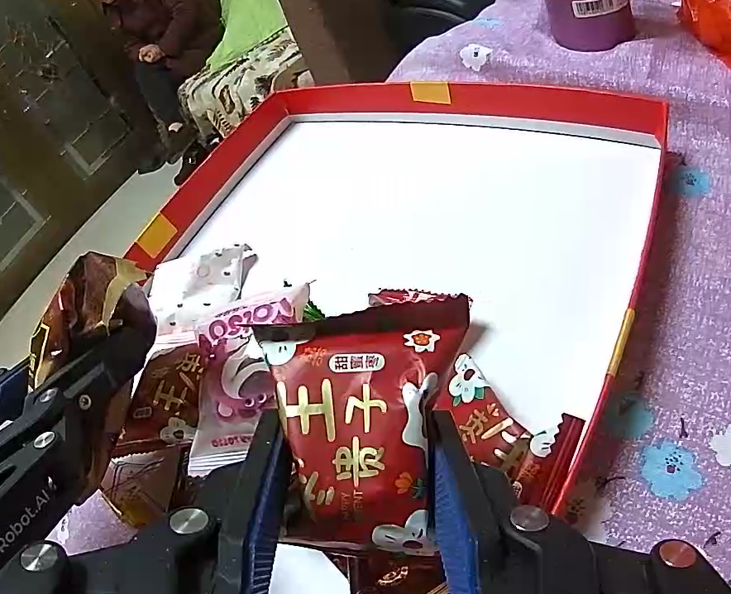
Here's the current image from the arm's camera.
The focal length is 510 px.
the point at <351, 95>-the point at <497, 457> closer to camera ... The point at <497, 457>.
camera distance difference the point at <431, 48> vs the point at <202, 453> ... 7 in.
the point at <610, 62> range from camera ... 11 in.
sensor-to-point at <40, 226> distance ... 97 in.
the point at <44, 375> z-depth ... 6 in.
